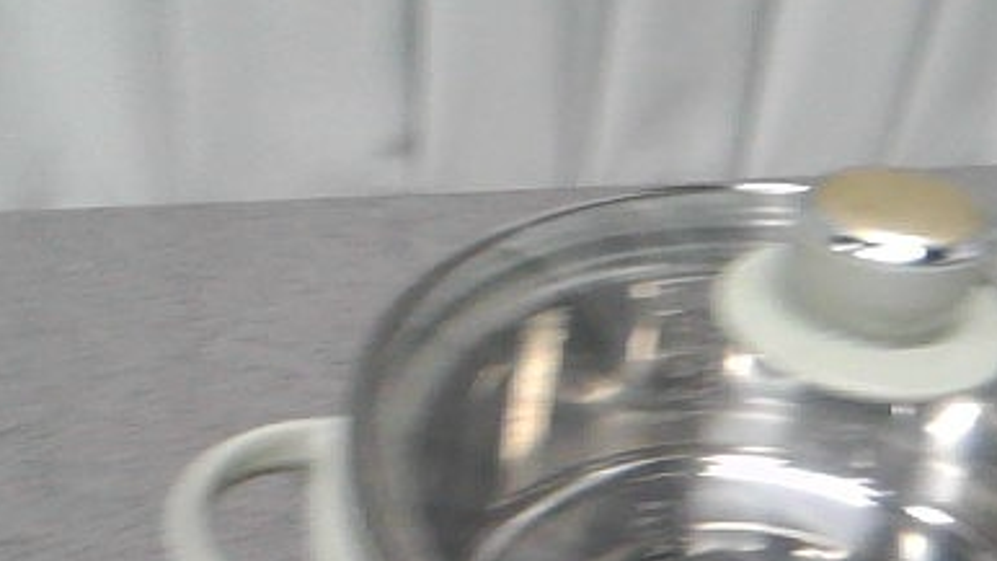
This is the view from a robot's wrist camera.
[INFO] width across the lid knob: 4.0 centimetres.
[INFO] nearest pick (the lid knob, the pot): The lid knob.
